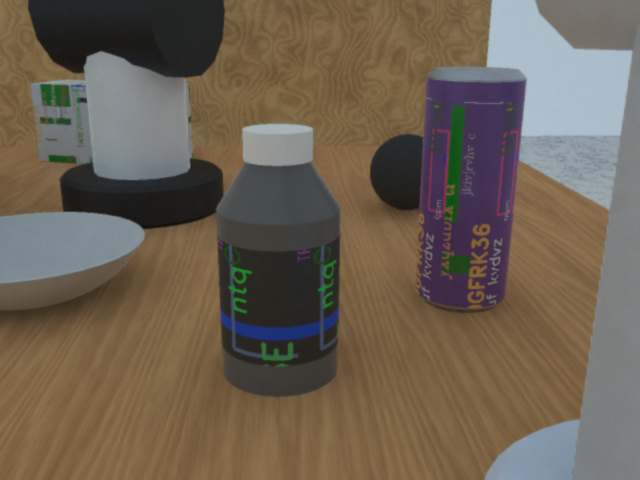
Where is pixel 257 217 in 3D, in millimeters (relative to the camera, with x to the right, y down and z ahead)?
(-25, -9, 272)

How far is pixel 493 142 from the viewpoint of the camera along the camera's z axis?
0.348m

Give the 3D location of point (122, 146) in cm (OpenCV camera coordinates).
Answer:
(-15.9, -7.5, 53.9)

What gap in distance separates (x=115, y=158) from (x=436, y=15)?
23.43 inches

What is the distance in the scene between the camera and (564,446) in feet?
0.662

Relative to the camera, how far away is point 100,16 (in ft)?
1.628

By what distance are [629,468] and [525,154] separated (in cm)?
442.0

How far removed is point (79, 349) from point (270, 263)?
12.6 cm

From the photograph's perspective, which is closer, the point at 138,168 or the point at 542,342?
the point at 542,342

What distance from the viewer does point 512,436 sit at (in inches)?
10.50

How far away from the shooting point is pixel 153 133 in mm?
540

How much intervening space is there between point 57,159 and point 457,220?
581 mm

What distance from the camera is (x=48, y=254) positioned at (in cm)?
45.1

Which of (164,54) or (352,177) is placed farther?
(352,177)

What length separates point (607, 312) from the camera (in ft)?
0.500

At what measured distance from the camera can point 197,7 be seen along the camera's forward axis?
0.532 metres

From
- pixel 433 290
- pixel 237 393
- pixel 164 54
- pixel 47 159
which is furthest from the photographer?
pixel 47 159
